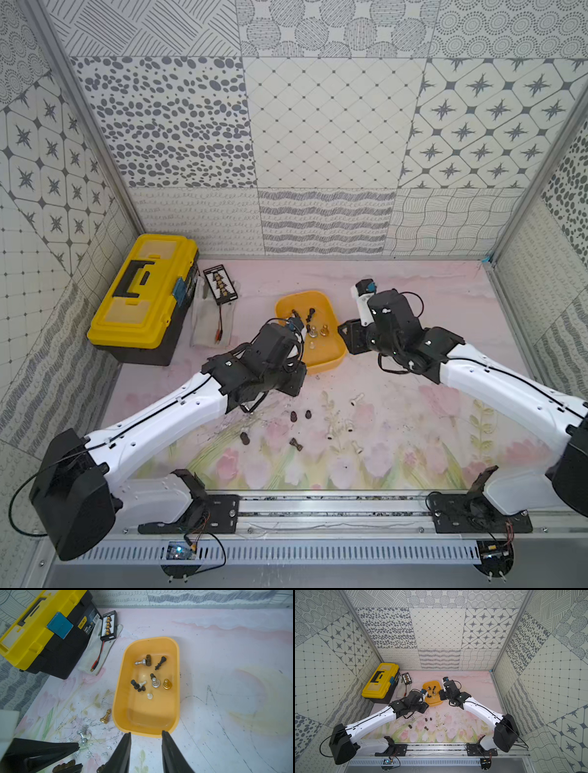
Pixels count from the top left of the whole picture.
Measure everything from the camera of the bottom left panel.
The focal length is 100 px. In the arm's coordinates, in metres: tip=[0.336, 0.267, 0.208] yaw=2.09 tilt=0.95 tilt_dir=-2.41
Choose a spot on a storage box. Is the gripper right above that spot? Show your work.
Storage box: at (122, 678)
Going straight down, the gripper lands at: (166, 735)
Offset right in the image ≈ -0.109 m
Offset up in the image ≈ 0.135 m
Image right, in the arm's axes = (cos(yaw), sin(yaw)) = (cos(2.09), sin(2.09)) = (-0.496, 0.868)
Image up, in the arm's axes = (-sin(yaw), cos(yaw)) = (-0.868, -0.496)
Move = offset right · image right + offset up · image up = -0.109 · (-0.496, 0.868) + 0.135 · (-0.868, -0.496) = (-0.063, -0.162) m
Target = tip + move = (0.336, 0.267) + (-0.063, -0.162) = (0.273, 0.105) m
Length of the move = √((-0.063)² + (-0.162)²) = 0.174 m
Lined up (within 0.02 m)? 0.174 ≥ 0.02, so no
